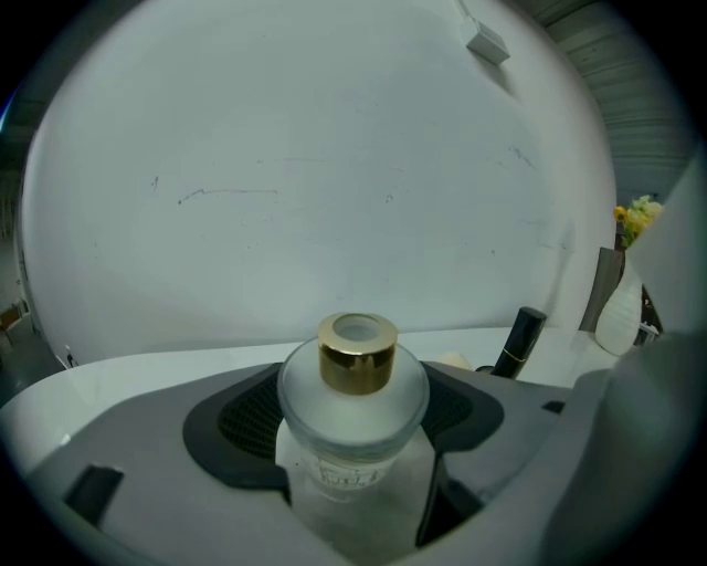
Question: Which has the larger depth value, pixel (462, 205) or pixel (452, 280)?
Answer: pixel (452, 280)

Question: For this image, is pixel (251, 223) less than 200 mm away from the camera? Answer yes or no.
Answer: yes

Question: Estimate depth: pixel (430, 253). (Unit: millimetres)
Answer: 197

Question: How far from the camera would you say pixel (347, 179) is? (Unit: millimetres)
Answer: 157

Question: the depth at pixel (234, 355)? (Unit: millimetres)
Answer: 179

